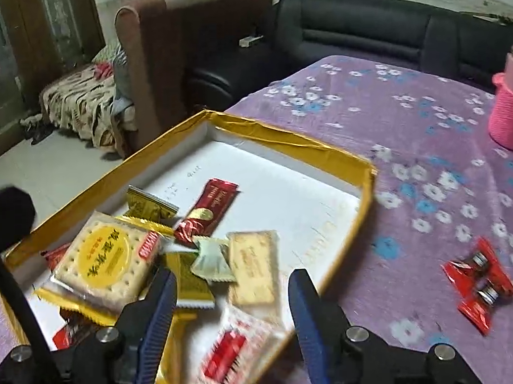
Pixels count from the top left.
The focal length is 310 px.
Would the red snack packet seen at (x=201, y=221) go between two walls 7 centimetres apart?
A) Yes B) No

A)

distance from camera to the red-and-white packet seen at (x=225, y=368)?
A) 135.2 centimetres B) 68.7 centimetres C) 17.7 centimetres D) 34.9 centimetres

C)

How far away does the red snack packet seen at (x=201, y=221) sit from the point where this was shot?
A) 27.6 centimetres B) 12.6 centimetres C) 5.8 centimetres

A)

Please tell me the depth of the shallow gold-rimmed box as seen from the camera.
A) 8.2 centimetres B) 31.0 centimetres C) 16.0 centimetres D) 60.0 centimetres

B)

